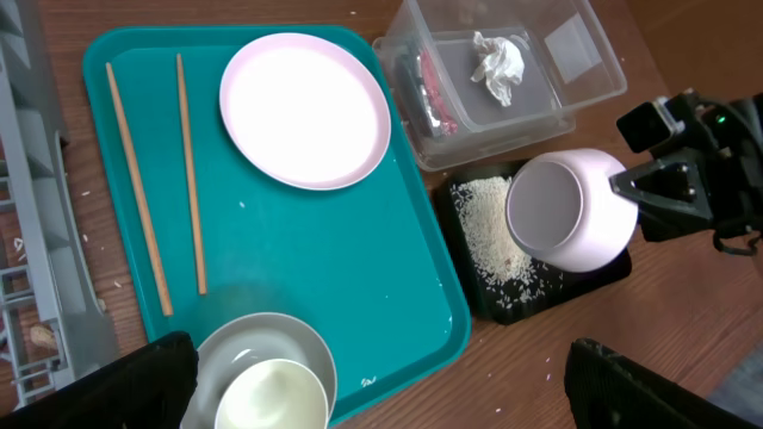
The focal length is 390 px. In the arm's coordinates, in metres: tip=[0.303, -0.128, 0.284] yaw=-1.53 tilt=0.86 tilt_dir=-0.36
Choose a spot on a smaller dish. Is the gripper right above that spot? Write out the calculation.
Smaller dish: pixel (274, 398)
Where the gripper would land: (247, 343)
Gap right in the picture ≈ 0.020 m
Gap up in the picture ≈ -0.041 m
Picture right, in the arm's axes = (cos(yaw), sin(yaw)) = (cos(-1.53), sin(-1.53)) = (0.041, -0.999)
Picture up, in the arm's axes = (-sin(yaw), cos(yaw)) = (0.999, 0.041)
Move = gap right × picture right + gap up × picture up = 0.020 × (0.041, -0.999) + (-0.041) × (0.999, 0.041) = (-0.040, -0.022) m
Target = tip + move = (0.303, -0.128) + (-0.040, -0.022) = (0.263, -0.150) m
Length of the move = √((-0.040)² + (-0.022)²) = 0.046 m
Lined up (within 0.02 m)? 0.046 ≥ 0.02, so no
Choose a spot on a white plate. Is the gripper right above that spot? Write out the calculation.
White plate: pixel (303, 101)
Where the gripper would land: (247, 343)
Gap right in the picture ≈ 0.030 m
Gap up in the picture ≈ 0.256 m
Picture right, in the arm's axes = (cos(yaw), sin(yaw)) = (cos(-1.53), sin(-1.53)) = (0.041, -0.999)
Picture up, in the arm's axes = (-sin(yaw), cos(yaw)) = (0.999, 0.041)
Move = gap right × picture right + gap up × picture up = 0.030 × (0.041, -0.999) + 0.256 × (0.999, 0.041) = (0.257, -0.019) m
Target = tip + move = (0.303, -0.128) + (0.257, -0.019) = (0.560, -0.147) m
Length of the move = √(0.257² + (-0.019)²) = 0.258 m
Lined up (within 0.02 m)? 0.258 ≥ 0.02, so no
